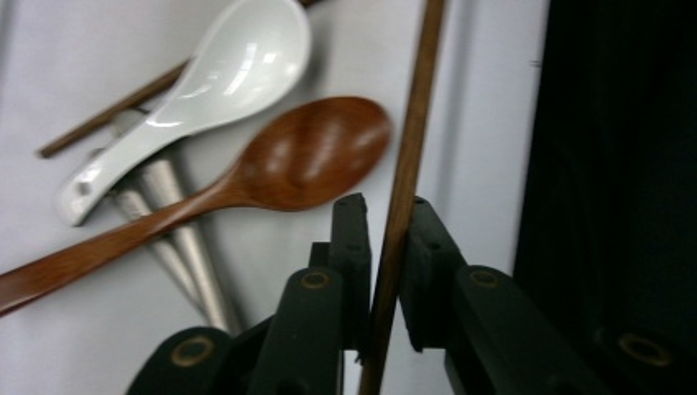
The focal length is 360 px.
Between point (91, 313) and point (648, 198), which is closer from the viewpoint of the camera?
point (91, 313)

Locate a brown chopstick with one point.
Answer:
(403, 183)

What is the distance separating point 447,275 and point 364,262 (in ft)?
0.06

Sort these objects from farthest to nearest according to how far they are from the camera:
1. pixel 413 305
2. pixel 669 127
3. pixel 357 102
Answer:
pixel 669 127 > pixel 357 102 > pixel 413 305

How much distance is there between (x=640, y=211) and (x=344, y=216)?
0.567ft

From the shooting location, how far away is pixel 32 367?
0.516ft

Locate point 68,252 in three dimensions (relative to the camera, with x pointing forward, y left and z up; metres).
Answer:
(0.143, 0.113, -0.022)

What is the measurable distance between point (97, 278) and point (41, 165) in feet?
0.19

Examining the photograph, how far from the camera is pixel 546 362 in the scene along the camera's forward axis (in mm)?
50

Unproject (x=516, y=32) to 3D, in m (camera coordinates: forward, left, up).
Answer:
(0.157, -0.075, 0.073)

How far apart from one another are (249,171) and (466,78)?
10.2 cm

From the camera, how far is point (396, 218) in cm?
8.8

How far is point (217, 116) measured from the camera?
14.8 cm

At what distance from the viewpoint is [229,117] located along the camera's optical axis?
0.486 feet

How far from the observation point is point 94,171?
0.15 metres

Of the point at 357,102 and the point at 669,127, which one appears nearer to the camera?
the point at 357,102

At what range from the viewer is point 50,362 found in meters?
0.16

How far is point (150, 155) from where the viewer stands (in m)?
0.15

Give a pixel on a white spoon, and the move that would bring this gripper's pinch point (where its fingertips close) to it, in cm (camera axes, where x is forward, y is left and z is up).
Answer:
(222,69), offset (3.4, 6.2, 6.1)

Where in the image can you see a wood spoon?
(298, 160)
